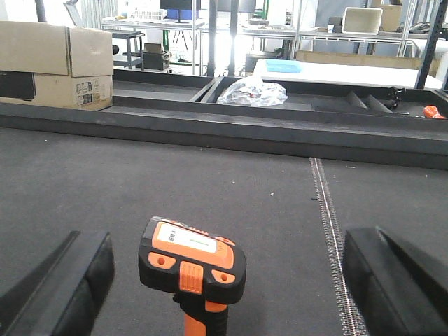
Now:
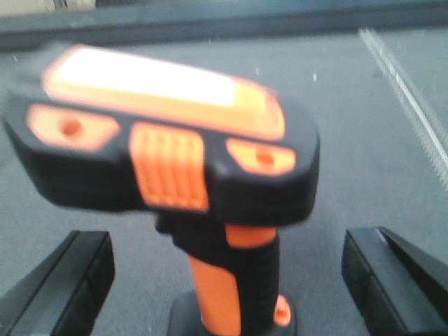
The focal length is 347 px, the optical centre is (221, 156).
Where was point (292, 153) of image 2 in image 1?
[233, 276]
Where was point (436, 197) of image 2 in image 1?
[328, 295]
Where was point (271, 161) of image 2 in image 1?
[226, 278]
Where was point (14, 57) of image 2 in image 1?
[45, 138]
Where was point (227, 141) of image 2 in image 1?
[213, 271]
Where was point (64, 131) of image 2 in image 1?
[159, 262]
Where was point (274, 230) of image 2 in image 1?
[226, 306]
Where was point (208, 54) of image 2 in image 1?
[199, 161]
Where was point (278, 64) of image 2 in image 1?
[249, 178]
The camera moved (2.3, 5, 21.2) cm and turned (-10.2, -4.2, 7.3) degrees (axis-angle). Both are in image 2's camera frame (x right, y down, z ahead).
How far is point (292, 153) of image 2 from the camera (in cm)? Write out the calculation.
Match in image 1: (233, 276)
Lens distortion: small
With the camera's turn undone = (233, 276) rotated by (10.2, 4.2, -7.3) degrees = (268, 207)
Disparity in y = 207 - 153 = 54 px
Pixels from centre = 207 - 156 = 51 px
Depth = (focal length * move down - pixels from centre * move ahead) / disparity = (347 * 5 - 51 * 21.2) / 54 = (1735 - 1081.2) / 54 = 653.8 / 54 = 12.1 cm
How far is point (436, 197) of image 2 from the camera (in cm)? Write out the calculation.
Match in image 1: (328, 295)
Lens distortion: small
With the camera's turn undone = (328, 295) rotated by (10.2, 4.2, -7.3) degrees = (363, 215)
Disparity in x = 363 - 436 = -73 px
Pixels from centre = 363 - 221 = 142 px
Depth = (focal length * move right - pixels from centre * move ahead) / disparity = (347 * 2.3 - 142 * 21.2) / (-73) = (798.1 - 3010.4) / (-73) = -2212.3 / (-73) = 30.3 cm
